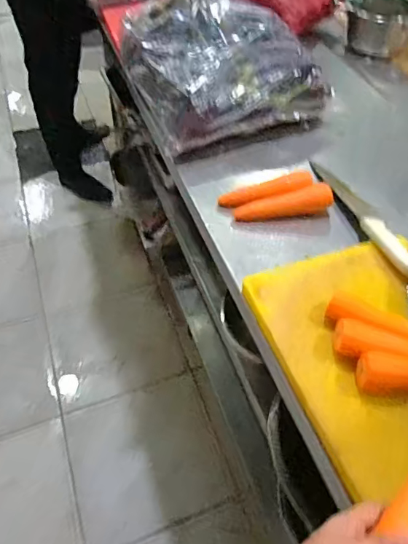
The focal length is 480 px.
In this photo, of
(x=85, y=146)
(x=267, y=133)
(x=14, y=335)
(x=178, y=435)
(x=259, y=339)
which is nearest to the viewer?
(x=259, y=339)

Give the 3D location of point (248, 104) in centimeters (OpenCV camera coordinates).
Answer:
(9.2, -34.7, 96.4)

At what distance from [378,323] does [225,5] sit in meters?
0.81

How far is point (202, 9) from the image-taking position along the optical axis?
1.04 m

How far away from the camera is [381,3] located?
53.09 inches

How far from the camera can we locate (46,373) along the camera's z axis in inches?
63.89

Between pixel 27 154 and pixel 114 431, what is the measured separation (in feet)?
5.38

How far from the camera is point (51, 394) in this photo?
1.60m

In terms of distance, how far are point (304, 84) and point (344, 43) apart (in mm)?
568

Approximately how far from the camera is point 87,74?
8.335ft

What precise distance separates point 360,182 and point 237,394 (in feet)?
2.23

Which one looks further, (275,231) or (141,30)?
(141,30)

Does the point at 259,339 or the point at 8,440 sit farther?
the point at 8,440

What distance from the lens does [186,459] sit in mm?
1442

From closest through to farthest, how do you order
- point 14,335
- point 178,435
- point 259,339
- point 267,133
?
point 259,339 → point 267,133 → point 178,435 → point 14,335

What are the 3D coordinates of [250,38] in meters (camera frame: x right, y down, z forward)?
(0.103, -0.516, 1.022)

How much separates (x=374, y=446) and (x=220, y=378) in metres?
0.82

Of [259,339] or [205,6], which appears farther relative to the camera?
[205,6]

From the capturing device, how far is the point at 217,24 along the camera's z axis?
1.03m

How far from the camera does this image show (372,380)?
589 millimetres

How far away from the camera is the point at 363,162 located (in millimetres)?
999

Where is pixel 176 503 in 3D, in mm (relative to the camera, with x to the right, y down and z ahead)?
(-70, 641, 1386)

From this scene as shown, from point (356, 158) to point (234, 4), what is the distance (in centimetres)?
44.6
